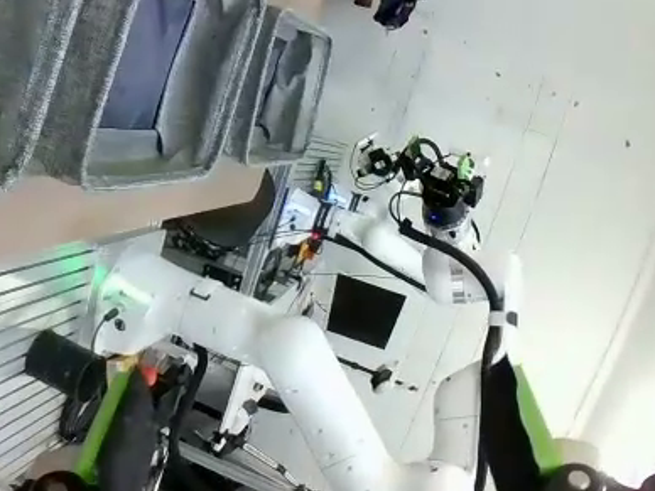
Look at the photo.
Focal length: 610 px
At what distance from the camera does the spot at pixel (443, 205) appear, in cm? roughly 103.1 cm
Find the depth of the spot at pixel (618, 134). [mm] roughly 3524 mm
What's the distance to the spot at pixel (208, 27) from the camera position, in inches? roughly 26.0 in
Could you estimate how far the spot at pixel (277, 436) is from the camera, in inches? roughly 141.2 in
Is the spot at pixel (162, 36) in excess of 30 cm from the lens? yes
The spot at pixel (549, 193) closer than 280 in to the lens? yes
